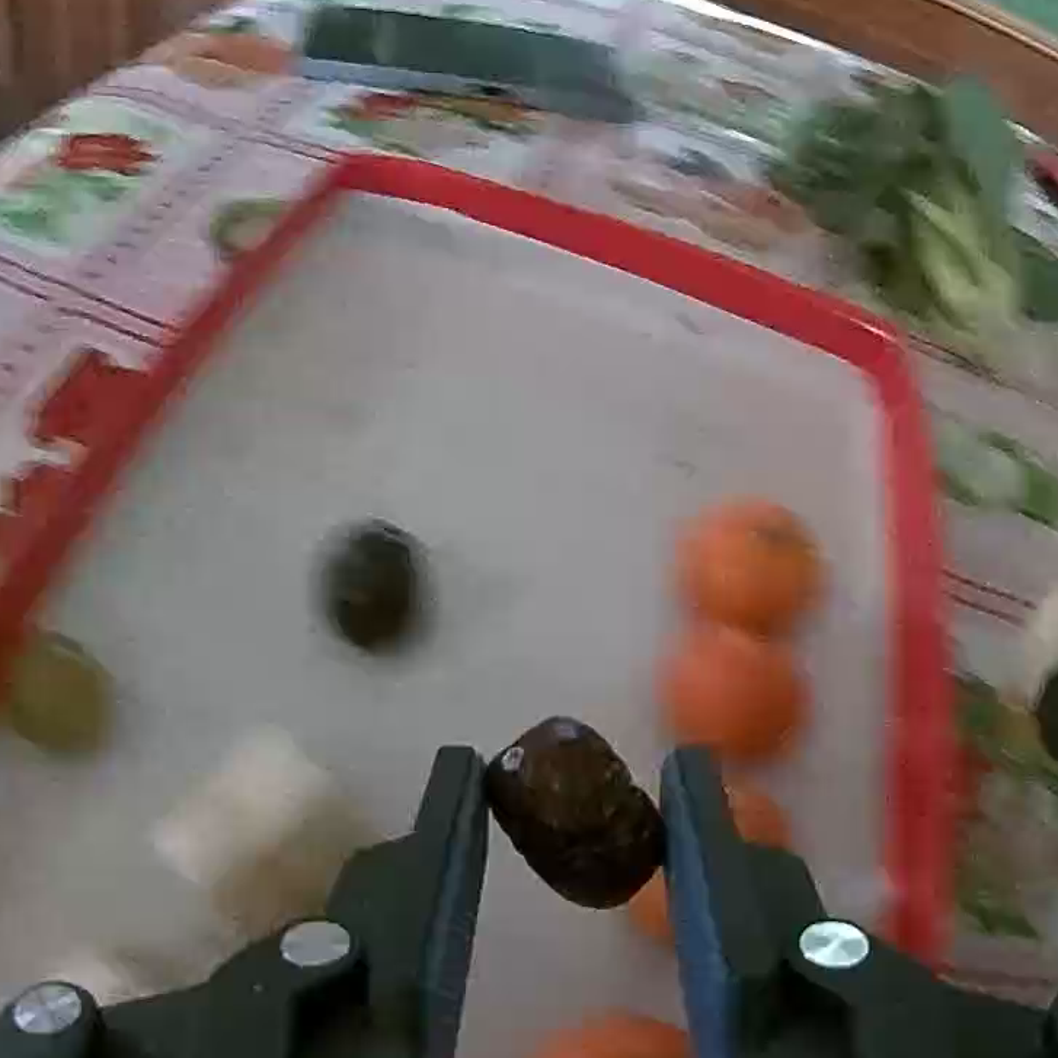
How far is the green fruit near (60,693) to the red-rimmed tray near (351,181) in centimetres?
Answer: 19
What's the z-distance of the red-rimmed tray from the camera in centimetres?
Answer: 28
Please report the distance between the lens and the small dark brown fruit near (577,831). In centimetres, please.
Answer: 11
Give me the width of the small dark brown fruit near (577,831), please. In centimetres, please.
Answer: 2
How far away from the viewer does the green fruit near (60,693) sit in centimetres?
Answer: 16
